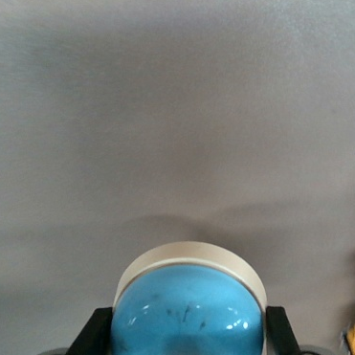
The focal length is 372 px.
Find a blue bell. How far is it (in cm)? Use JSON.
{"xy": [189, 324], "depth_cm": 12.2}
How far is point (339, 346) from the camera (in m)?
0.215
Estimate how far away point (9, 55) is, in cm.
15.5
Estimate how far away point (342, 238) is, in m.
0.186
